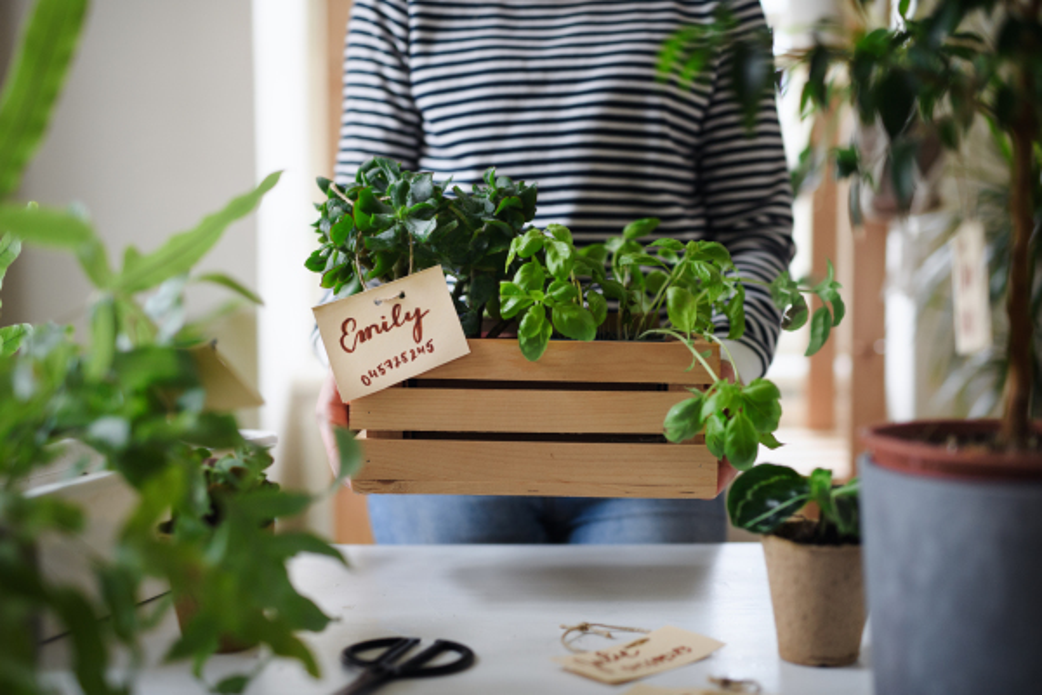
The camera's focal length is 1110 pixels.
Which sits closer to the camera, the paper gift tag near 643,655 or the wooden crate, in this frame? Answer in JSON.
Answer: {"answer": "paper gift tag"}
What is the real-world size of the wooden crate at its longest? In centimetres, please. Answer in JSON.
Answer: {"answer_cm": 28.3}
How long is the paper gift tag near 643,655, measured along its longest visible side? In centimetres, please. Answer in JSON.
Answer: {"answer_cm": 10.6}
